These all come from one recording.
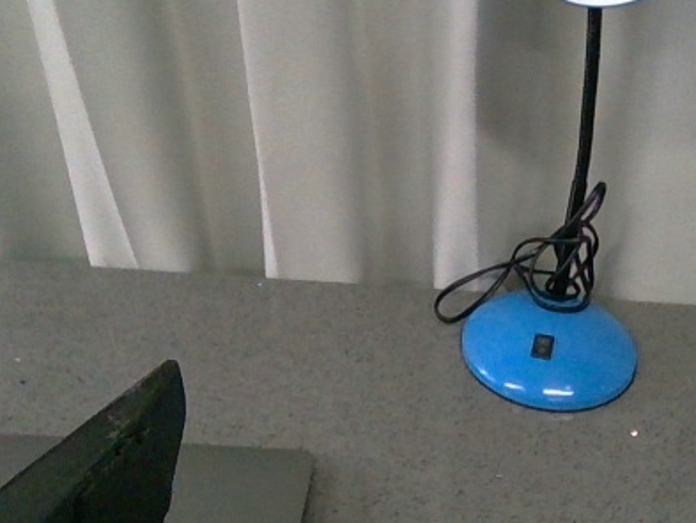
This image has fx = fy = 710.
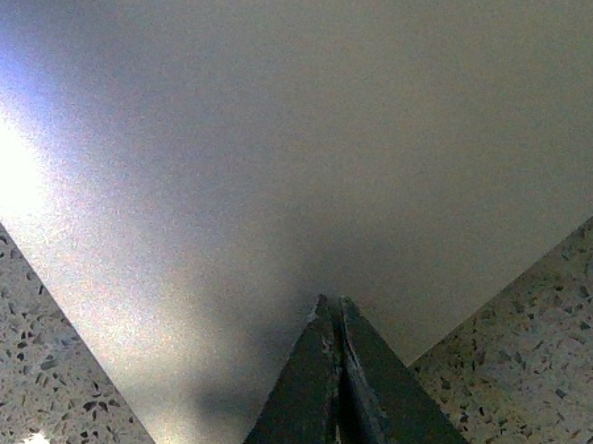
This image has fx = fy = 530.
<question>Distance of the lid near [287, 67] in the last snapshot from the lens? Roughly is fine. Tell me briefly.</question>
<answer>Looks like 11 centimetres.</answer>
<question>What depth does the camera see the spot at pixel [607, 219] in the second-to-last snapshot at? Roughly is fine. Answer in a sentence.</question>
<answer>The camera is 59 centimetres from the spot at pixel [607, 219] in the second-to-last snapshot.</answer>
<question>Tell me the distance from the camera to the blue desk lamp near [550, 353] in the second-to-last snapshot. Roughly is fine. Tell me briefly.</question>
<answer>It's about 53 centimetres away.</answer>
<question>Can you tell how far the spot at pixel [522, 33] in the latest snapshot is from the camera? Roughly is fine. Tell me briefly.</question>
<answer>Depth: 12 centimetres.</answer>
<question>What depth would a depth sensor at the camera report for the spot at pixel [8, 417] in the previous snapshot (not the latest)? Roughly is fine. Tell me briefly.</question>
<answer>Maybe 54 centimetres.</answer>
